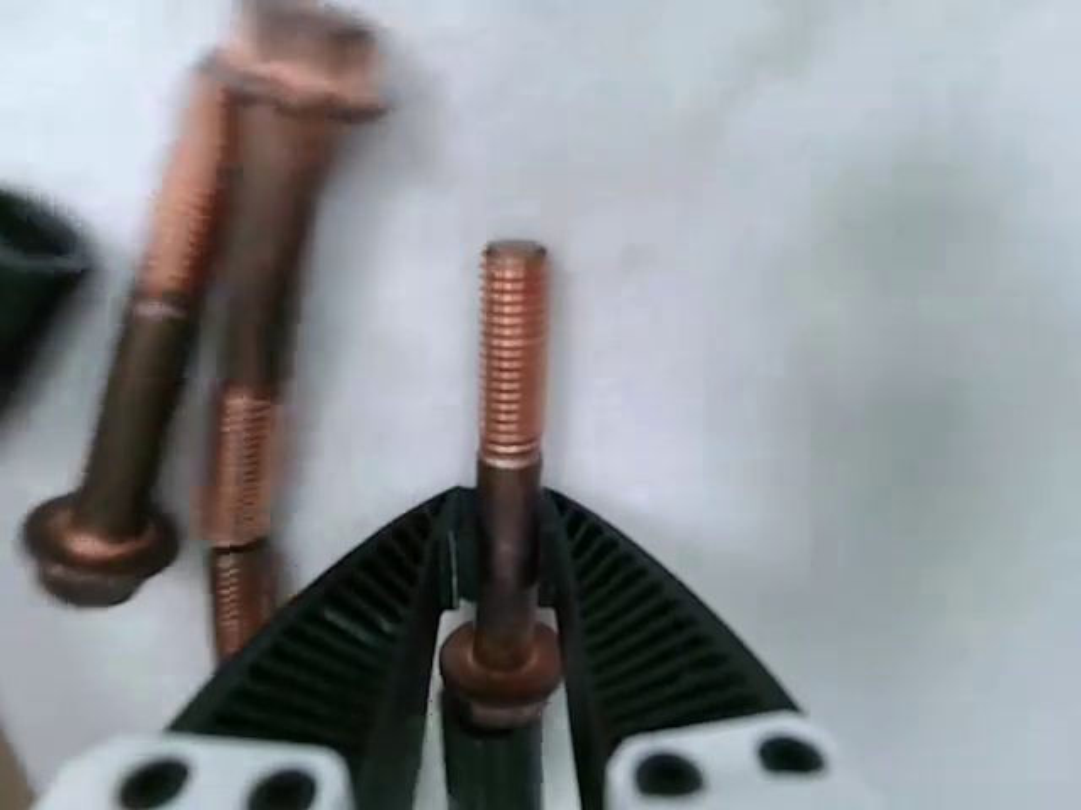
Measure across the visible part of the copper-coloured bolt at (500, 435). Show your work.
True size ~ 7.9 cm
Edge pixels: (500, 242), (500, 728)
Size in pixels = 728 - 242 = 486 px
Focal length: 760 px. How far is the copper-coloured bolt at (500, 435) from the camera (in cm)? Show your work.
Distance from the camera = focal length * true size / size in pixels = 760 * 7.9 / 486 = 12.4 cm
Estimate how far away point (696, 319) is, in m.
0.116
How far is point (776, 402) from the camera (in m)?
0.123
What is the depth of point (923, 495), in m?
0.132
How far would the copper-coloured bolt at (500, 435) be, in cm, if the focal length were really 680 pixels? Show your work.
Distance from the camera = focal length * true size / size in pixels = 680 * 7.9 / 486 = 11.1 cm
